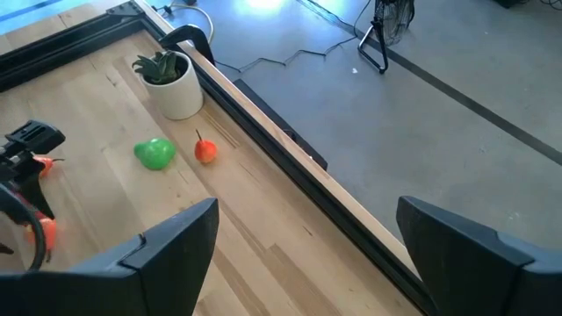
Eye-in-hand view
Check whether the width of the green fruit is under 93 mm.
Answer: yes
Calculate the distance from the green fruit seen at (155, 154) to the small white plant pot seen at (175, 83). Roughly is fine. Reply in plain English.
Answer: Looks like 102 mm.
